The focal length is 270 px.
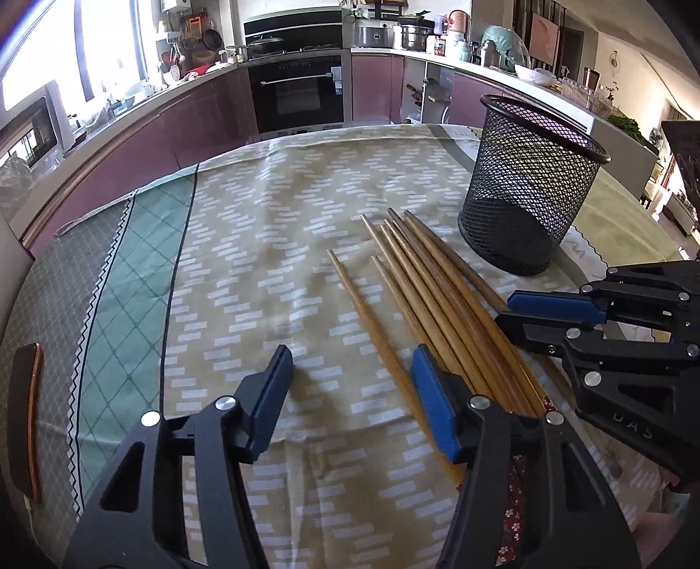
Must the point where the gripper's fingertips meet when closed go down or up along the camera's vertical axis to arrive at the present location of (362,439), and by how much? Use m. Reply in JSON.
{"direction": "down", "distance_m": 0.032}

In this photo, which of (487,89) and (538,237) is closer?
(538,237)

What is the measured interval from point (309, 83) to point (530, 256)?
2276mm

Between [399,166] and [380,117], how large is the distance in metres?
2.29

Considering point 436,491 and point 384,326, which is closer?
point 436,491

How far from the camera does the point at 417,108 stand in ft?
5.12

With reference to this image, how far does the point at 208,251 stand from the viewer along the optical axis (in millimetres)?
173

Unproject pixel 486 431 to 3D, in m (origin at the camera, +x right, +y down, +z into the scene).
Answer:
(0.038, 0.041, 0.060)

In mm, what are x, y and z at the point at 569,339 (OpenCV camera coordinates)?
(92, 24, 85)

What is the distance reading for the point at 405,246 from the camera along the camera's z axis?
0.17 m

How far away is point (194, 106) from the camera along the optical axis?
36.65 inches

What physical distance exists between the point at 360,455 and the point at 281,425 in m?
0.04

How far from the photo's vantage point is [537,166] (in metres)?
0.11

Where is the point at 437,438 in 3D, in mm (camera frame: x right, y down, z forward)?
(29, 52, 76)

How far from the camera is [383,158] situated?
248 mm

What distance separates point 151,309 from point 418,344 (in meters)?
0.17

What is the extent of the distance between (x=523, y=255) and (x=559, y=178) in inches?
2.32

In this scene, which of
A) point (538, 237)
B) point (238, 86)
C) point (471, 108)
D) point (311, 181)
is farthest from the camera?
point (238, 86)

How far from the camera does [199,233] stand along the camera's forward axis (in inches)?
7.34

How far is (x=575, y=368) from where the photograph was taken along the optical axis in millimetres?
74

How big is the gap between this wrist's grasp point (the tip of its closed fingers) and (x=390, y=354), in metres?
0.02

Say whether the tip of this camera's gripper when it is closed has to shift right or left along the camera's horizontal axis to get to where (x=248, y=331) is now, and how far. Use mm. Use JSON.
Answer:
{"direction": "left", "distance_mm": 55}

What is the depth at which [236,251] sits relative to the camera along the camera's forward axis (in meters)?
0.17

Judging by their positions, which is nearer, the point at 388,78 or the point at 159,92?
the point at 159,92

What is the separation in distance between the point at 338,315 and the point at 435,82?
1713 mm

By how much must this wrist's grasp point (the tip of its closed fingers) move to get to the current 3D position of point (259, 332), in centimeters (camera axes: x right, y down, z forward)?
(-4.8, -0.9, 0.4)

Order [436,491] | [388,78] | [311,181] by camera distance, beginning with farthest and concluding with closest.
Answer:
[388,78], [311,181], [436,491]
